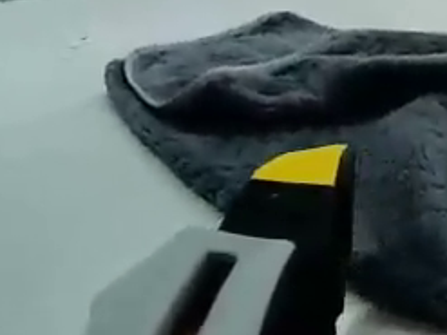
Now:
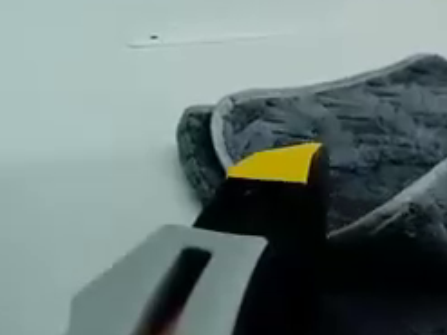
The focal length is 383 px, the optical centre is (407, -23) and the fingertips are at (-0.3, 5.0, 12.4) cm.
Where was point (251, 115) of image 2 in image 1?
[151, 60]
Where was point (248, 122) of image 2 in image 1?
[150, 64]
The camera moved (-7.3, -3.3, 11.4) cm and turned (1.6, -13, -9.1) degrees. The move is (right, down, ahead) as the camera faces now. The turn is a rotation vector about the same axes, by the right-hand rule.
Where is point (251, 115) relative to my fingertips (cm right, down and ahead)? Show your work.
Same point in image 1: (151, 60)
Lens distortion: large, but it has little effect on this depth
Corrected for the turn = (151, 60) rotated by (-1.6, 13, 9.1) degrees = (252, 30)
Parallax in y = 30 - 115 = -85 px
Pixels from centre = 30 - (-23) = 53 px
Depth = (focal length · move down - pixels from centre · move ahead) / parallax = (383 · (-3.3) - 53 · 11.4) / (-85) = (-1263.9 - 604.2) / (-85) = -1868.1 / (-85) = 22.0 cm
Right of the camera ≈ -10.0 cm
Down from the camera ≈ 8.8 cm
From the fingertips = (right, down, depth) - fingertips = (-10.0, 8.8, 22.0) - (-0.3, 5.0, 12.4) = (-9.7, 3.8, 9.6) cm
If I closed now, would that point be between the fingertips? no
